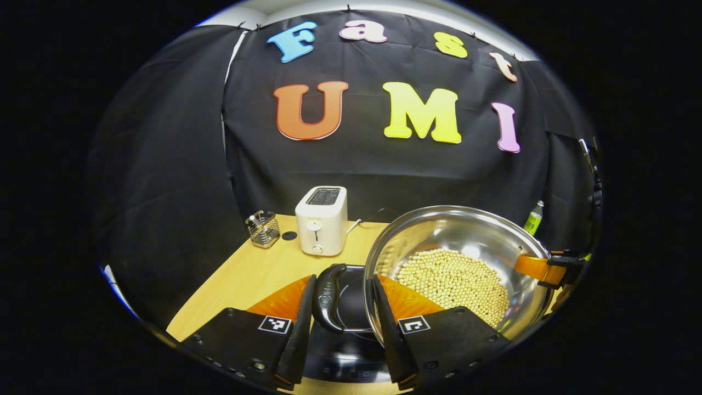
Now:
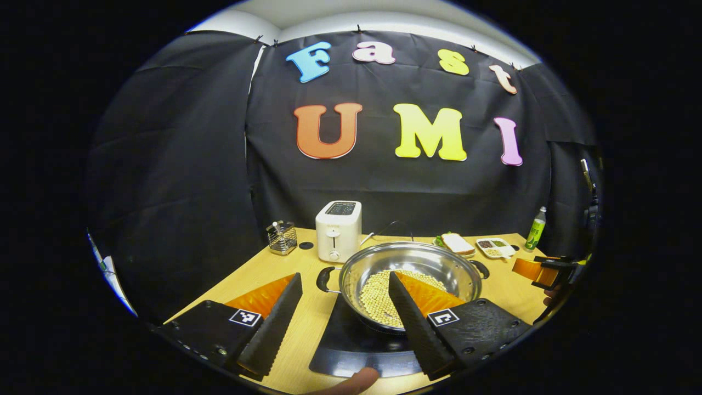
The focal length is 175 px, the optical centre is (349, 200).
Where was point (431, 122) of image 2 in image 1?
[424, 101]
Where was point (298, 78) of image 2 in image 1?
[279, 59]
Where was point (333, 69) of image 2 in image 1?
[317, 48]
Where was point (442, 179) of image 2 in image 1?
[434, 162]
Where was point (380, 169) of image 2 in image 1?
[368, 150]
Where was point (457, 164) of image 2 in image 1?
[451, 147]
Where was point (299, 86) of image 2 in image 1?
[279, 66]
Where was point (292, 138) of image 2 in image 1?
[272, 120]
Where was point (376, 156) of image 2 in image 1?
[363, 136]
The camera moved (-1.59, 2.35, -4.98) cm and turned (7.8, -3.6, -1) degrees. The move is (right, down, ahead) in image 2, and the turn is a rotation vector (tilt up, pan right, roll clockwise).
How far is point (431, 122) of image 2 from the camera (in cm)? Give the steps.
Same point in image 1: (424, 101)
Lens distortion: too large to triangulate
Estimated depth ~ 65.8 cm
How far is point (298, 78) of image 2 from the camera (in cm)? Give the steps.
Same point in image 1: (279, 59)
Lens distortion: too large to triangulate
Estimated depth ~ 65.2 cm
